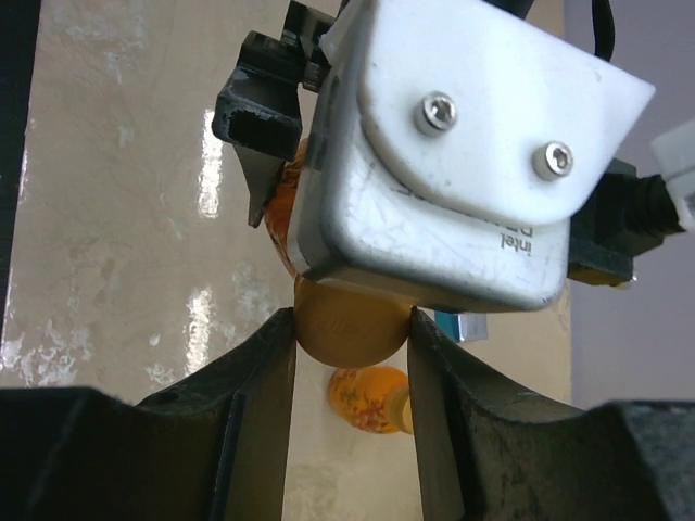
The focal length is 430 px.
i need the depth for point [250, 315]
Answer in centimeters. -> Roughly 41.8 cm.
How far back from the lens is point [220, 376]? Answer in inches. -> Looks like 3.4 in.
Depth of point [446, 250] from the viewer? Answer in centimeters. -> Estimated at 6.0 cm.
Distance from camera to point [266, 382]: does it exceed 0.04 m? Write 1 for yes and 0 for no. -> 1
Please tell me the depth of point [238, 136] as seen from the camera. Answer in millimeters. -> Its depth is about 108 mm.
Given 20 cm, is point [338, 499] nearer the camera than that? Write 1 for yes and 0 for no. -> 0
